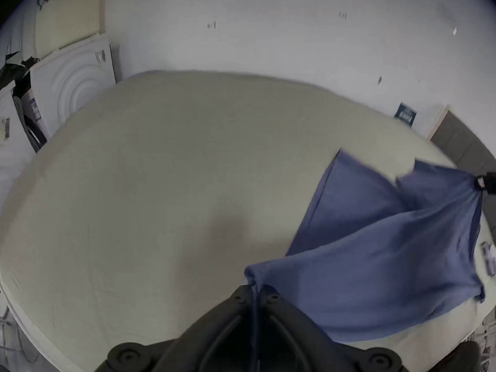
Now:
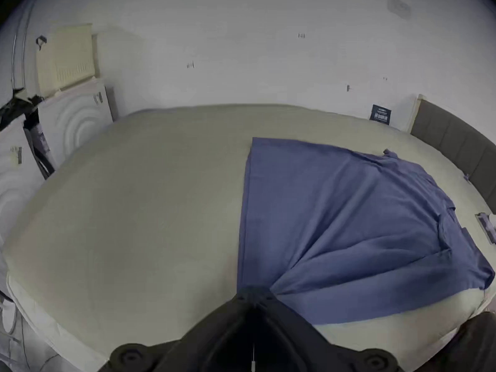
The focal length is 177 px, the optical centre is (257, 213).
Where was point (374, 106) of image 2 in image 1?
[401, 105]
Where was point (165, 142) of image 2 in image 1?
[179, 113]
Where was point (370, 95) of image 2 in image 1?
[400, 94]
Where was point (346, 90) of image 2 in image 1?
[377, 82]
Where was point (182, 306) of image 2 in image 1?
hidden
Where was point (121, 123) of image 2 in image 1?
[124, 85]
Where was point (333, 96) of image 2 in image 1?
[362, 86]
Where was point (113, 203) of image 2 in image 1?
[114, 197]
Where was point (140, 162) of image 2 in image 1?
[148, 138]
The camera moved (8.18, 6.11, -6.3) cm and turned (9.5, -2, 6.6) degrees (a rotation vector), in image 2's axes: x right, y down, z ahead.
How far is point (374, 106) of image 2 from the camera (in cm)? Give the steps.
Same point in image 1: (401, 105)
Lens distortion: too large to triangulate
Depth by eye ≈ 90.6 cm
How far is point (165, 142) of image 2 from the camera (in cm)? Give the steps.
Same point in image 1: (179, 113)
Lens distortion: too large to triangulate
Depth by eye ≈ 49.2 cm
